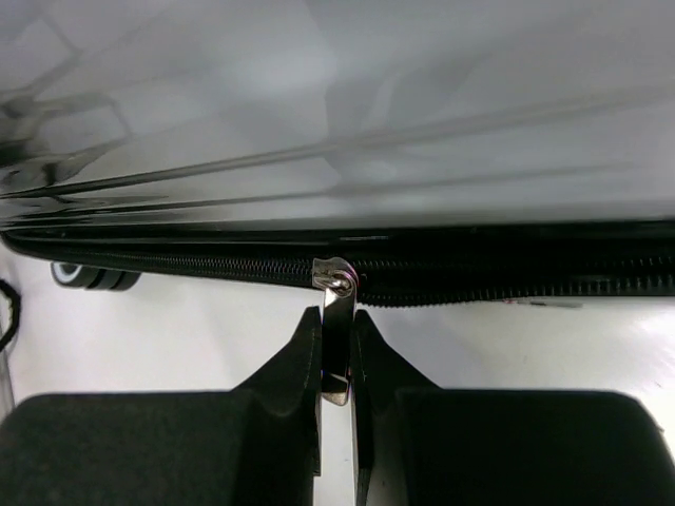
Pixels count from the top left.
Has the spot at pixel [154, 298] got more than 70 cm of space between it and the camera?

No

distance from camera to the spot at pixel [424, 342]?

Around 22.3 cm

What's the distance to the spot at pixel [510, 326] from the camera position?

Around 20.4 cm

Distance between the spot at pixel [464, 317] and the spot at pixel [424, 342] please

Around 2.5 cm

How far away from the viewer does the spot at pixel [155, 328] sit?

Around 32.9 cm

